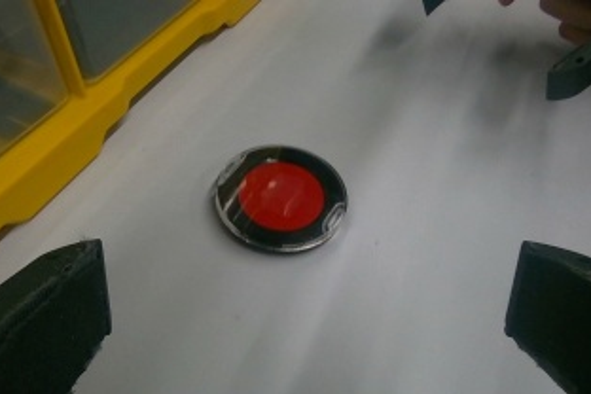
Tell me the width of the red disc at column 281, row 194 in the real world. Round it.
~0.04 m
